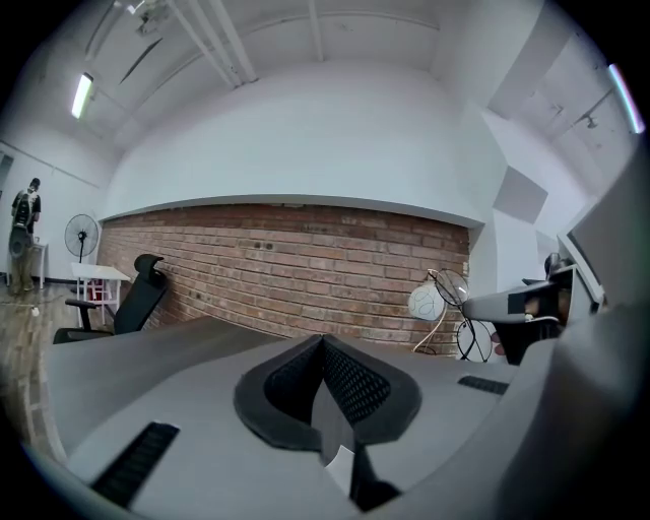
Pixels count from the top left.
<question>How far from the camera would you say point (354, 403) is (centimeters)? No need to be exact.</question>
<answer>7 centimeters</answer>
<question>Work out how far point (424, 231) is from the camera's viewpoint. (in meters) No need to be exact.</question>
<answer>0.68 meters</answer>
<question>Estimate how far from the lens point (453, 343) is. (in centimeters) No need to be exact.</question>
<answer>60 centimeters</answer>
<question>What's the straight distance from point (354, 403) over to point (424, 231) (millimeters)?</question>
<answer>819 millimeters</answer>
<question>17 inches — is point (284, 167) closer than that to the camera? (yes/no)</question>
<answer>No</answer>
